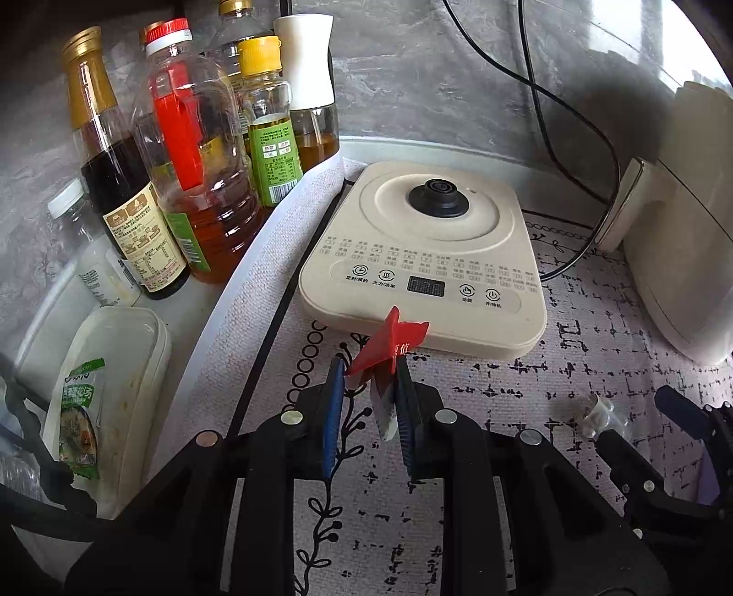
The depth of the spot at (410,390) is 93 millimetres.
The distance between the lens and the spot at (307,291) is 179 millimetres.
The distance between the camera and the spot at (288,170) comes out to 231 millimetres.
